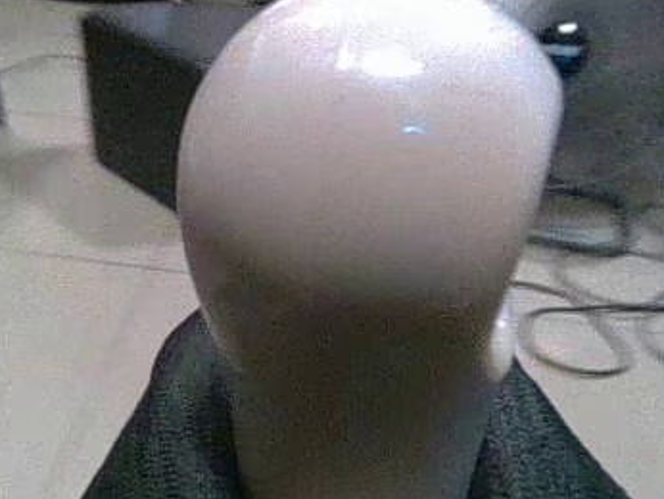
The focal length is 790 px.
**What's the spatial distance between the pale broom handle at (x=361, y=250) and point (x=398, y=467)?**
1.7 centimeters

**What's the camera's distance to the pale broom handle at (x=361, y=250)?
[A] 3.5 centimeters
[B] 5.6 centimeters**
B

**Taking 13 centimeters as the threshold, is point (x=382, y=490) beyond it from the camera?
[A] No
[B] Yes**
A

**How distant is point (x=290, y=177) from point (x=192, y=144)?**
1.0 centimeters

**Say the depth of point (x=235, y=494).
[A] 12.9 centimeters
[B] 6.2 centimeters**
B

